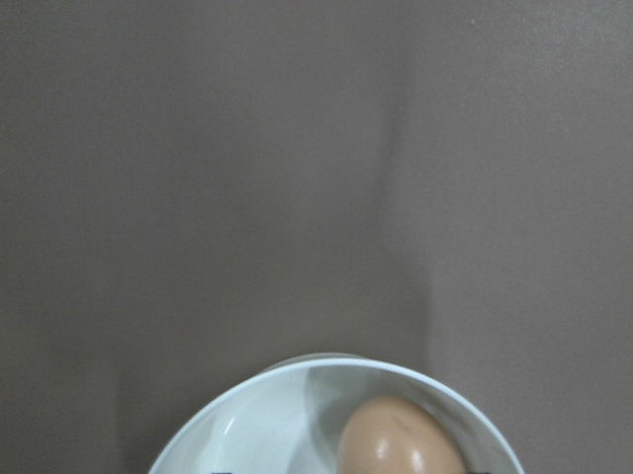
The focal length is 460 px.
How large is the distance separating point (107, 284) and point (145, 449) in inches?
2.57

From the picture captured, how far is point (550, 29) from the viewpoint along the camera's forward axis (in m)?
0.177

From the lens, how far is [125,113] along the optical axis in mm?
172

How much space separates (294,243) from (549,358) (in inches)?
4.38

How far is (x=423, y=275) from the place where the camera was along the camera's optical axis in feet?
0.587

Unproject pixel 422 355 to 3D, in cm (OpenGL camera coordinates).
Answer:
(4.1, -4.5, -18.0)

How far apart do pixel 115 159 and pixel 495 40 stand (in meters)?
0.151

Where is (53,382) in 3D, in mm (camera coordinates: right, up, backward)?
(-100, -54, -174)

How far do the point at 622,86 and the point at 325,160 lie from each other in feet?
0.395

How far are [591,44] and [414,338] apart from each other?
0.134 metres

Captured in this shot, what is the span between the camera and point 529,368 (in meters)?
0.182

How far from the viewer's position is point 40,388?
17.4cm

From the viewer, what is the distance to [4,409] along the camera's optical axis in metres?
0.174

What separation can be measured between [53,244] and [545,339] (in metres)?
0.193

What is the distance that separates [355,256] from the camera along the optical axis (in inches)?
6.98

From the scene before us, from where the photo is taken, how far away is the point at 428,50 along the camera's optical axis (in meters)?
0.176

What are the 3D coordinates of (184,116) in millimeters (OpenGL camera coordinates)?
(-50, 46, -173)

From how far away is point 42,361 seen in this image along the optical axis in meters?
0.174
